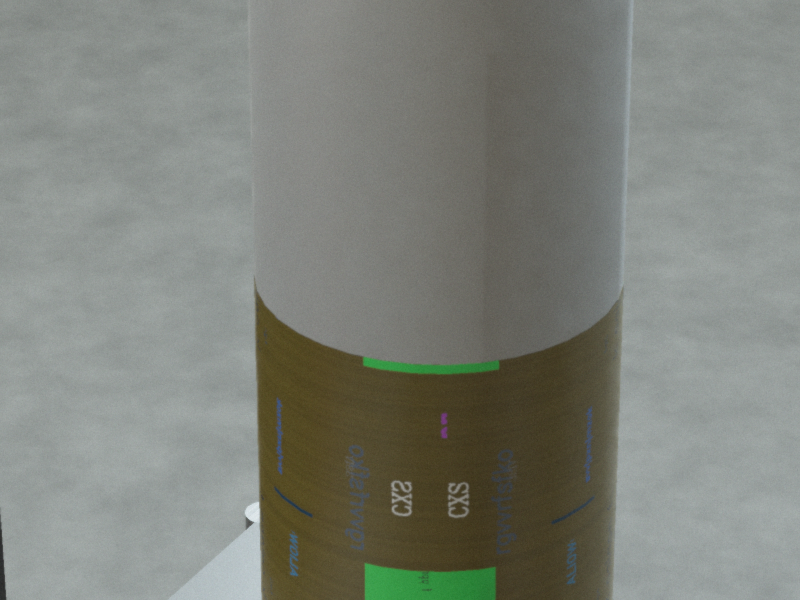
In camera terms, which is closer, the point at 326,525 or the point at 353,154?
the point at 353,154

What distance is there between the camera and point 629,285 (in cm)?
325.2

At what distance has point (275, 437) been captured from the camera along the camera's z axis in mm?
831

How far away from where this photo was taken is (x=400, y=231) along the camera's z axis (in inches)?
30.63

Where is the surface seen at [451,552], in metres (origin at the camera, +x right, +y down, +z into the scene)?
(0.012, 0.059, 0.819)

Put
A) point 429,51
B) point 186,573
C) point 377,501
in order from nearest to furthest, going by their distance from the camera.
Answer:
1. point 429,51
2. point 377,501
3. point 186,573

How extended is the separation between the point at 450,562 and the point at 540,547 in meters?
0.022

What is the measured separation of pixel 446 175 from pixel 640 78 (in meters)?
2.886

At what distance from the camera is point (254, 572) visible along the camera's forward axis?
0.998 m

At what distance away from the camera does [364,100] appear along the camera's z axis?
0.765 metres

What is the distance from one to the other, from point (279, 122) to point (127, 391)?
231.3 centimetres

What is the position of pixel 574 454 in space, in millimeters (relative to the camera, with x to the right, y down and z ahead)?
(41, 36, 821)

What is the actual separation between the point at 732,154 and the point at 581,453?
8.809 feet

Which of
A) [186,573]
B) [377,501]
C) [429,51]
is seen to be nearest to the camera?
[429,51]

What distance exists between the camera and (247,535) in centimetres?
101.5

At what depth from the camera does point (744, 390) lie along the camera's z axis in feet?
10.124

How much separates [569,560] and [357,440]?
64mm

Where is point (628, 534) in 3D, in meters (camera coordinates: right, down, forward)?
(0.189, 0.194, 2.884)

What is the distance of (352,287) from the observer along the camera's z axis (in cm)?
78.9

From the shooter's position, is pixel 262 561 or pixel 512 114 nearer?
pixel 512 114

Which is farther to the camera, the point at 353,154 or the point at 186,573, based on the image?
the point at 186,573

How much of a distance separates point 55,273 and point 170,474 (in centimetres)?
37.6

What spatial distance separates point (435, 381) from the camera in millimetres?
796
